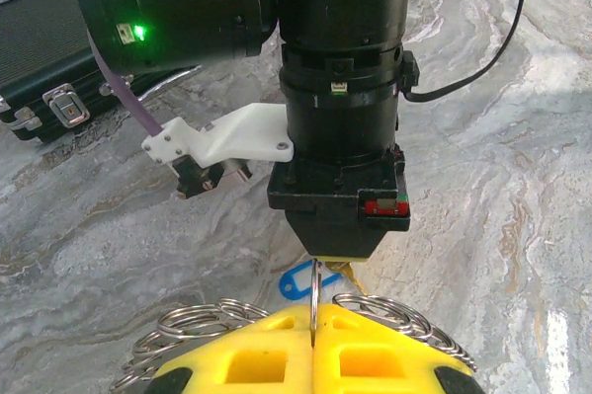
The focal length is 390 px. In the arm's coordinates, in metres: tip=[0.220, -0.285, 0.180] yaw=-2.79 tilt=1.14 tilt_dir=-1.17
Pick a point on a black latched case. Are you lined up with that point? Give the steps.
Black latched case: at (46, 87)
Spot straight below the gripper: below the image
Error right in the image ≈ -0.246 m
Error up in the image ≈ 0.252 m
Image right, in the arm's axes = (cos(yaw), sin(yaw)) = (cos(-2.79), sin(-2.79)) = (-0.939, -0.344)
Image up, in the arm's axes = (-sin(yaw), cos(yaw)) = (0.344, -0.939)
Move = error right × image right + error up × image up = -0.246 × (-0.939, -0.344) + 0.252 × (0.344, -0.939) = (0.318, -0.152) m
New position = tip + move = (0.220, -0.285) + (0.318, -0.152) = (0.538, -0.437) m
Distance to move = √(0.318² + (-0.152)²) = 0.352 m
Lined up (within 0.02 m)? 0.352 ≥ 0.02, so no
